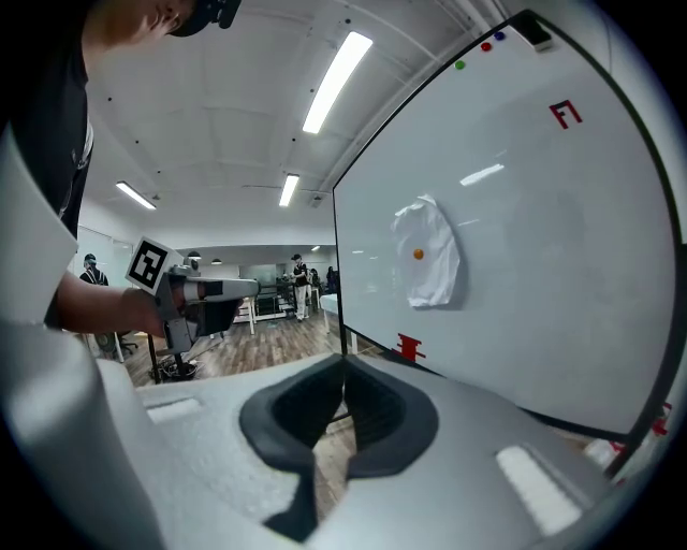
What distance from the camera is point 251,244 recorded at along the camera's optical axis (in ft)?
13.821

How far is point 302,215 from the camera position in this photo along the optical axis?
463.6 cm

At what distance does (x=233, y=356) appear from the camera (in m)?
2.120

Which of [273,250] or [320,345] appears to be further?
[273,250]

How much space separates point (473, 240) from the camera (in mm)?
305

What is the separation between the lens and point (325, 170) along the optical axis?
3.445 meters

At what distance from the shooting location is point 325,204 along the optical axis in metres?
4.844

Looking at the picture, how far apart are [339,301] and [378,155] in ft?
2.706

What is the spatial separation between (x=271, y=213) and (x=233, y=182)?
1.333m

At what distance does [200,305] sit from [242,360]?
2578mm

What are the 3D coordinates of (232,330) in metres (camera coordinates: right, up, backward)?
(-2.723, -1.391, -3.371)

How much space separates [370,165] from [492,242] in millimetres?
574

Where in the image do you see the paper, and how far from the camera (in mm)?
[427,254], 422 mm

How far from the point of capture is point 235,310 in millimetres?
233

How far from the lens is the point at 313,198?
14.181 ft

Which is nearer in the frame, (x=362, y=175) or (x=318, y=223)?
(x=362, y=175)

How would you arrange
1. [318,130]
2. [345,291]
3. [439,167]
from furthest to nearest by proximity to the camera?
[318,130] > [345,291] > [439,167]

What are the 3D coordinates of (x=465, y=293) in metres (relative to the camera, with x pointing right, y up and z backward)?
(0.286, -0.049, -0.330)
